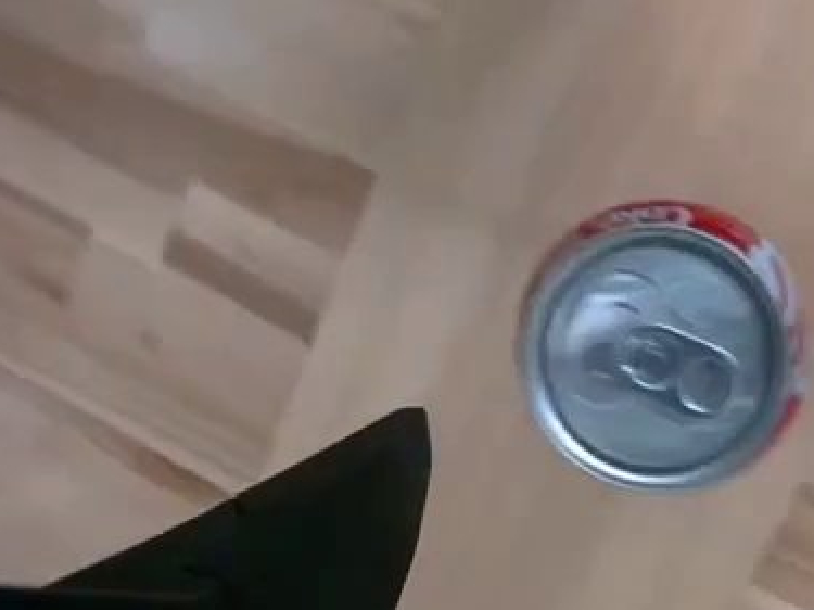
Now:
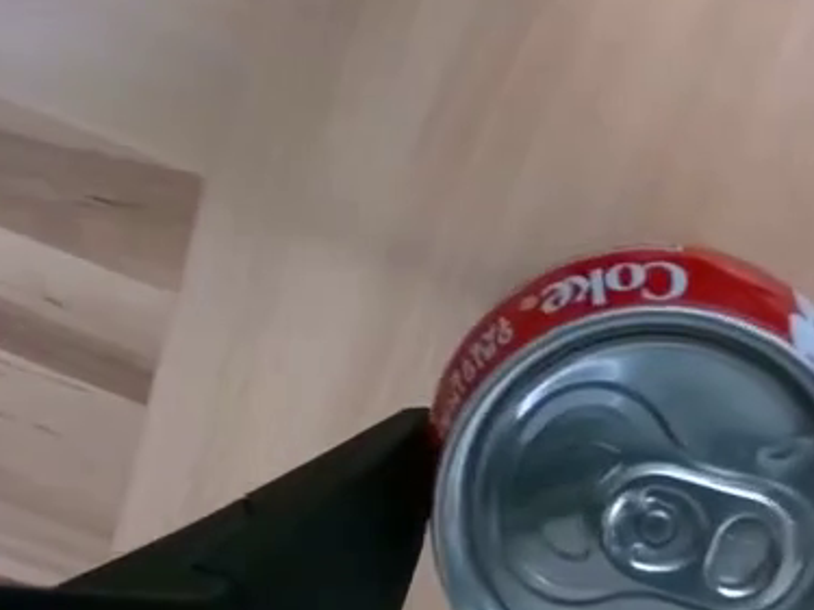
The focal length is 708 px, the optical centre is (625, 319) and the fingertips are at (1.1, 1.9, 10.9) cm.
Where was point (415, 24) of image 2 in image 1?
[544, 63]
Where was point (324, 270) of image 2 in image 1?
[457, 246]
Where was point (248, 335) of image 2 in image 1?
[397, 290]
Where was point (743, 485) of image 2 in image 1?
[711, 340]
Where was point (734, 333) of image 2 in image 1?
[715, 247]
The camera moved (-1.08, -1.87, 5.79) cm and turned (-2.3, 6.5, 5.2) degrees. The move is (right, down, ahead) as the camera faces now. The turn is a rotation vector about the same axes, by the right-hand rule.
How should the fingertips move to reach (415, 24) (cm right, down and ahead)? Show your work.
Same point in image 1: (544, 63)
Lens distortion: small, but the shift is too small to rely on once the turn is undone
Depth by eye ≈ 19.2 cm
Right of the camera = (x - centre x) · depth / focal length = (415 - 625) · 19.2 / 708 = -5.7 cm
Down from the camera = (y - centre y) · depth / focal length = (24 - 319) · 19.2 / 708 = -8.0 cm
Offset = (right, down, depth) - fingertips = (-5.7, -8.0, 19.2) - (1.1, 1.9, 10.9) = (-6.8, -9.9, 8.3) cm
Between the fingers? no
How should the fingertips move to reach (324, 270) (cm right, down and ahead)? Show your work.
Same point in image 1: (457, 246)
Lens distortion: small
Without the rotation = (457, 246) rotated by (2.3, -6.5, -5.2) degrees = (361, 234)
Disparity in x = 361 - 324 = 37 px
Pixels from centre = 361 - 625 = -264 px
Depth = (focal length · move right - pixels from centre · move ahead) / disparity = (708 · (-1.08) - (-264) · 5.79) / 37 = (-764.64 - (-1528.56)) / 37 = 763.92 / 37 = 20.6 cm
Right of the camera = (x - centre x) · depth / focal length = (324 - 625) · 20.6 / 708 = -8.8 cm
Down from the camera = (y - centre y) · depth / focal length = (270 - 319) · 20.6 / 708 = -1.4 cm
Offset = (right, down, depth) - fingertips = (-8.8, -1.4, 20.6) - (1.1, 1.9, 10.9) = (-9.9, -3.3, 9.7) cm
Between the fingers? no
